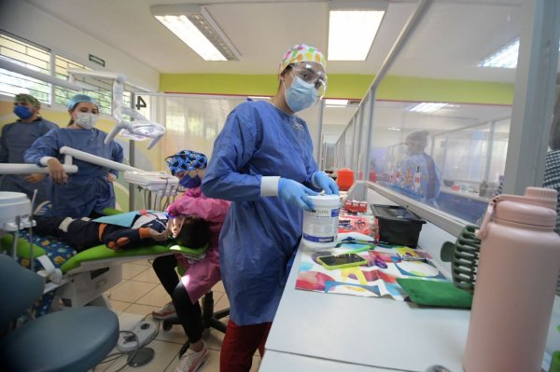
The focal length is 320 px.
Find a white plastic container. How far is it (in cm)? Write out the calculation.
Position in the image: (321, 222)
Endpoints: (315, 249), (329, 195)
Size in the image = sqrt((329 - 315)^2 + (249 - 195)^2) = 56 px
Actual size ≈ 17.6 cm
Depth = focal length * actual size / size in the image = 320 * 17.6 / 56 = 100.6 cm
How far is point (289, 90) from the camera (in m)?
1.26
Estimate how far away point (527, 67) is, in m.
0.70
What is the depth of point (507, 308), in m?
0.52
